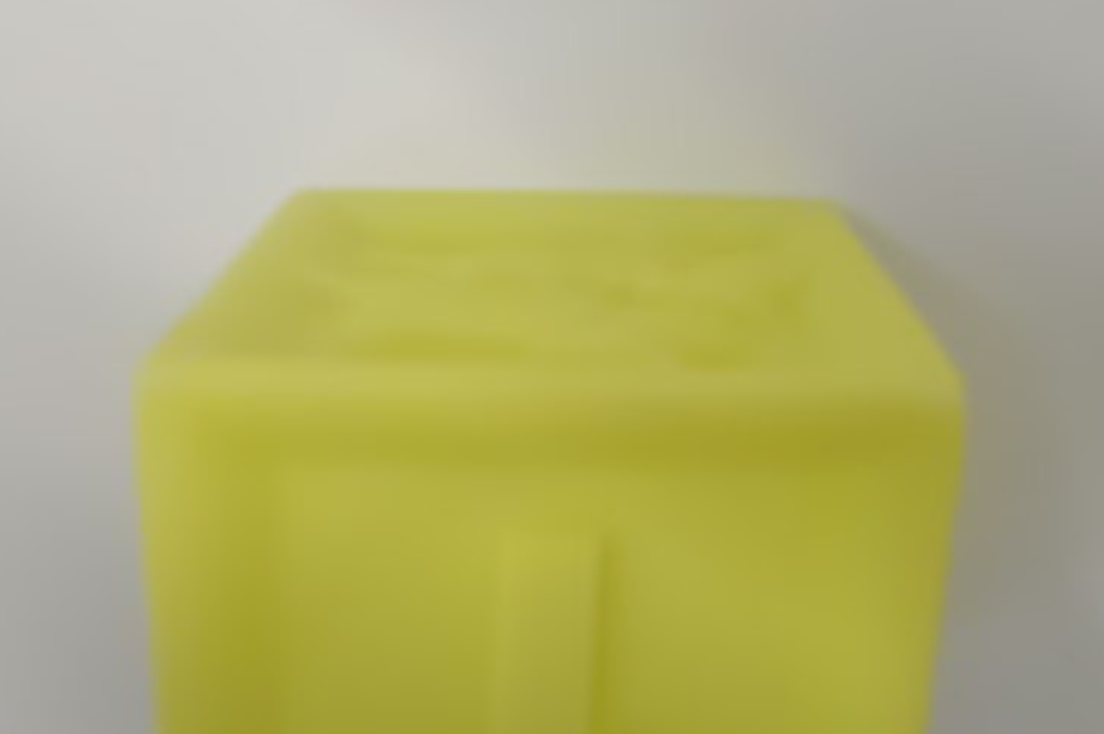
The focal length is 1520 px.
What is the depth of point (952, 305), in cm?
15.0
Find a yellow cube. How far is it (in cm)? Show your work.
Location: (548, 500)
Edges: (151, 603), (940, 603)
Apparent size = 940 − 151 = 789 px
True size ≈ 5.2 cm
Depth = focal length × true size ÷ apparent size = 1520 × 5.2 ÷ 789 = 10.0 cm
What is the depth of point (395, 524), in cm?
10.0
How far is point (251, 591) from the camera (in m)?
0.10
